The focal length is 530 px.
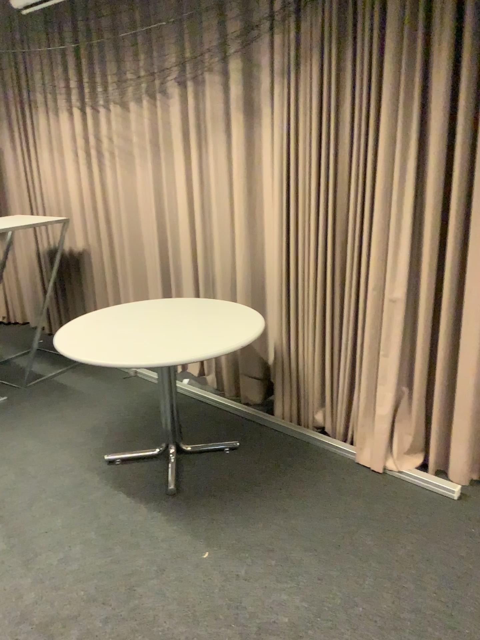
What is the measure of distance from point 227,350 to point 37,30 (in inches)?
119

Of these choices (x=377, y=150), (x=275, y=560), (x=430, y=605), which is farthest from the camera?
(x=377, y=150)

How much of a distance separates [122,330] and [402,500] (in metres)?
1.48

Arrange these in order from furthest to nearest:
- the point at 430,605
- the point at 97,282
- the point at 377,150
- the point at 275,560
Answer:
the point at 97,282
the point at 377,150
the point at 275,560
the point at 430,605

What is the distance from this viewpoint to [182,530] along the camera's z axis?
2217mm

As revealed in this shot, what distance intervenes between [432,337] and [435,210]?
0.56m

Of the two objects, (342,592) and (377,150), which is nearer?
(342,592)

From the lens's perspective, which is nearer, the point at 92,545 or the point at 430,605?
the point at 430,605

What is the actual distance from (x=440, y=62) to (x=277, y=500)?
1.95 metres

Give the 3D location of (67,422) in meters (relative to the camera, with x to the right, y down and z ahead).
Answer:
(-1.01, 0.65, 3.14)

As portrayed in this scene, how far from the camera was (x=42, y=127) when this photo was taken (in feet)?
13.4

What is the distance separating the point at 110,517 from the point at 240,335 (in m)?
0.97

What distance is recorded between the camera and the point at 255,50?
2664mm

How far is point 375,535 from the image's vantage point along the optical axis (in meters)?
2.15

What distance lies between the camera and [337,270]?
8.47ft

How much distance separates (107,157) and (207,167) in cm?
96

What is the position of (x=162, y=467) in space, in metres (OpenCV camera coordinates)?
(-0.38, 0.77, 2.65)

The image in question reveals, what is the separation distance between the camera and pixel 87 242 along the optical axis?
13.3 ft

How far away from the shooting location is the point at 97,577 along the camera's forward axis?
78.1 inches

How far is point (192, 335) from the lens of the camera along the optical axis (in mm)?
2391

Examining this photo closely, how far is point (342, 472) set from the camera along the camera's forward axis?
101 inches

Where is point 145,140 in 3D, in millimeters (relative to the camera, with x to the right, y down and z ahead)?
(-589, -1085, 3336)

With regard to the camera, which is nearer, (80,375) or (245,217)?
(245,217)
